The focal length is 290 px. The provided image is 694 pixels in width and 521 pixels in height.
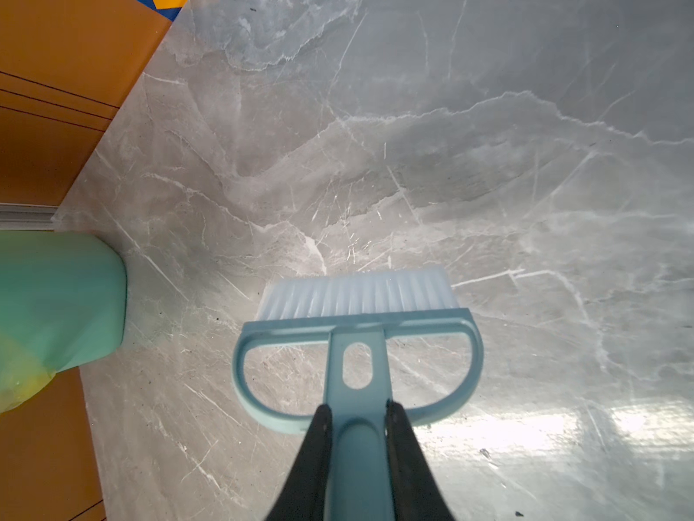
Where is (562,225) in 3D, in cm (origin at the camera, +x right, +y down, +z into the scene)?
(12.8, -2.0, 16.8)

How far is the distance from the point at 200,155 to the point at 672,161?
0.421 meters

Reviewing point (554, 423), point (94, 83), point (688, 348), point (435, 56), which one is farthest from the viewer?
point (94, 83)

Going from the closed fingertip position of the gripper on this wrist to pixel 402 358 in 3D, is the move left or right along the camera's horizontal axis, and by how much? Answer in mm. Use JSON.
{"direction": "right", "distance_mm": 41}

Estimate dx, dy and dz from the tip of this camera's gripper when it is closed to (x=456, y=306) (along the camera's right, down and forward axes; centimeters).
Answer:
(4.2, -3.0, 2.4)

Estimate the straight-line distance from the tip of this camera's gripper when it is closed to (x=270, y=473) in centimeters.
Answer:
30.7

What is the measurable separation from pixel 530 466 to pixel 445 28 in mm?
280

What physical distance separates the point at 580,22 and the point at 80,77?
63.7 centimetres

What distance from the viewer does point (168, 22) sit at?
418 millimetres

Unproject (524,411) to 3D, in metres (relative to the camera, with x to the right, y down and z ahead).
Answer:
(0.115, 0.091, 0.187)

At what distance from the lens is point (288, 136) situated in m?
0.284

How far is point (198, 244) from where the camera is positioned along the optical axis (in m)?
0.382

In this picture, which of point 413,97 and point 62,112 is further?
point 62,112

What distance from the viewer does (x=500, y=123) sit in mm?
182

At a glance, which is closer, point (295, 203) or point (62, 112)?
point (295, 203)

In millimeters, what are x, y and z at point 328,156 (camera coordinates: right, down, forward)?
(-16, -87, 259)

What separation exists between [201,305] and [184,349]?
80mm

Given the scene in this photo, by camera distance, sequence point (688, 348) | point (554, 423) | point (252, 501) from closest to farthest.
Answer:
1. point (688, 348)
2. point (554, 423)
3. point (252, 501)

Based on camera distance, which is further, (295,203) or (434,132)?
(295,203)

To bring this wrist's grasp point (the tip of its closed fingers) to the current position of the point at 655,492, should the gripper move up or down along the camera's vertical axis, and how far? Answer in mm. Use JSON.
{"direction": "down", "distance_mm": 69}

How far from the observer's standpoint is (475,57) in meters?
0.187

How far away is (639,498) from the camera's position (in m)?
0.158

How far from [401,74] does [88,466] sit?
93.4cm

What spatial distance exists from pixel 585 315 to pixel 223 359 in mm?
364

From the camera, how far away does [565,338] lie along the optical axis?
17.1cm

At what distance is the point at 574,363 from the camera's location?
17.0cm

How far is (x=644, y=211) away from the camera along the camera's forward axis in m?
0.147
